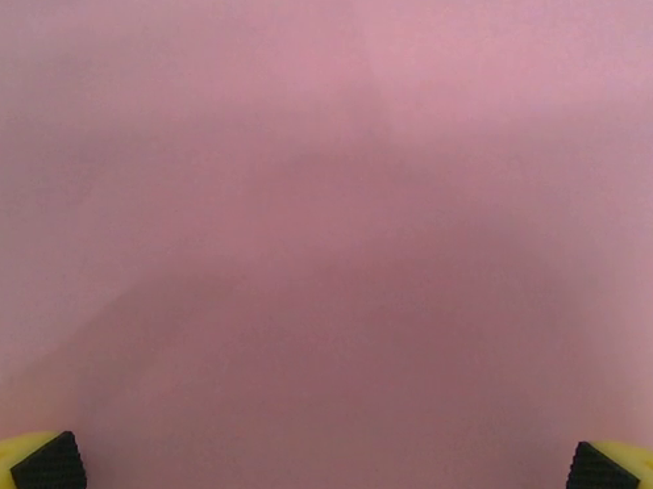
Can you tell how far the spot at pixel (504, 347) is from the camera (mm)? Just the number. 99
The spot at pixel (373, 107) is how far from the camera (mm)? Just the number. 102
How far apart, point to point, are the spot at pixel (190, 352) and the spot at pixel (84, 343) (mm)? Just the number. 19
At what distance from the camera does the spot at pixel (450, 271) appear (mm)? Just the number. 100
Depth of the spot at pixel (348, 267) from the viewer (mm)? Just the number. 99
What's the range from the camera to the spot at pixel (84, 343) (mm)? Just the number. 94
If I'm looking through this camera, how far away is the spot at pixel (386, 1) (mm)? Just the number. 104
